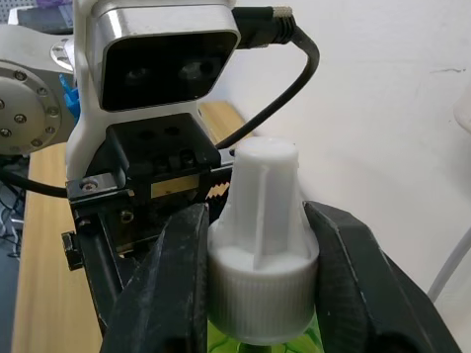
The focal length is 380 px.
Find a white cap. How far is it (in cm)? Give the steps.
Pixel: (262, 259)
Edges: (263, 137), (263, 344)
Apparent size = 344 - 137 = 207 px
Actual size ≈ 4.5 cm
Depth = focal length * actual size / apparent size = 380 * 4.5 / 207 = 8.3 cm
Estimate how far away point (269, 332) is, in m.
0.083
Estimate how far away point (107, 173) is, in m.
0.143
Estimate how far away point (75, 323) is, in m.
0.295
